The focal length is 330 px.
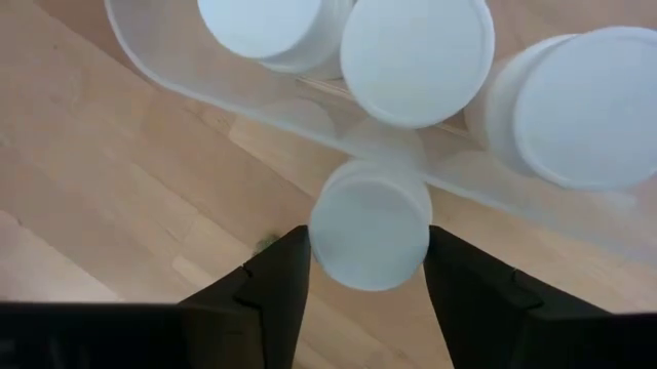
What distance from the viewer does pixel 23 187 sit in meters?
0.219

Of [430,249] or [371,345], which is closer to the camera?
[430,249]

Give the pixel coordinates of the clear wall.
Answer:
(380, 153)

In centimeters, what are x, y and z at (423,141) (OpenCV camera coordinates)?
(3.9, -2.0, 14.1)

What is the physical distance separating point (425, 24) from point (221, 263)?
169 millimetres

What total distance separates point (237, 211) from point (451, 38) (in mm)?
143

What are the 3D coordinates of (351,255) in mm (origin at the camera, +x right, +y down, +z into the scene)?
(6, 20, 96)

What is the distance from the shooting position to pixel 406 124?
81mm

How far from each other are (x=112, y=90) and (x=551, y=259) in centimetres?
24.3

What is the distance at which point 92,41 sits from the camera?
0.181 m

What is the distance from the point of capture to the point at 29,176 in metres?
0.216

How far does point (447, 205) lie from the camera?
0.156 metres

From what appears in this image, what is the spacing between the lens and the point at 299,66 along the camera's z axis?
0.321 feet

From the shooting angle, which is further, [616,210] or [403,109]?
[616,210]

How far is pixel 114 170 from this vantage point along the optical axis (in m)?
0.198

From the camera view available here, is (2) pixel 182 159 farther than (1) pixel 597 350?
Yes

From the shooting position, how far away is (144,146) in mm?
189

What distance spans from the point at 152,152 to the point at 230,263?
3.07 inches
